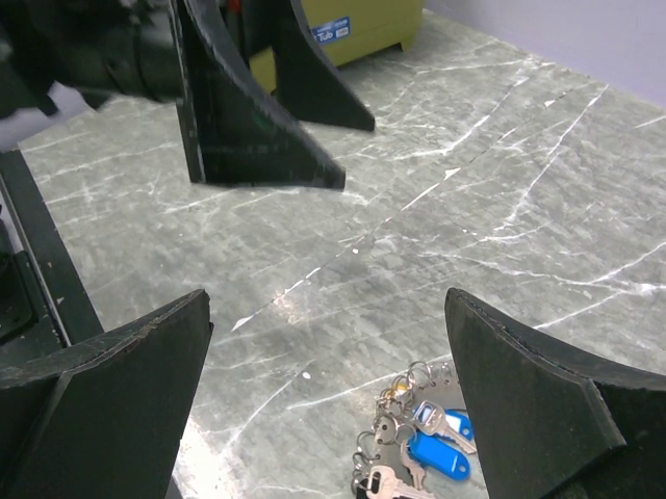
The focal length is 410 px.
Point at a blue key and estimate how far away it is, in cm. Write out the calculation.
Position in the image: (429, 451)
Edge pixels: (409, 440), (470, 471)
Span in the image = √((470 − 409)² + (471 − 440)²) = 68 px
Physical span ≈ 5.0 cm
Depth = focal length × physical span / span in the image = 410 × 5.0 / 68 = 30.1 cm
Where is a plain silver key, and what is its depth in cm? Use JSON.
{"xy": [382, 480], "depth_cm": 30.0}
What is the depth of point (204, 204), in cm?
50.9
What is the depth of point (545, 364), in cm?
8.0
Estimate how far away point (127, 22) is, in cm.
23.9
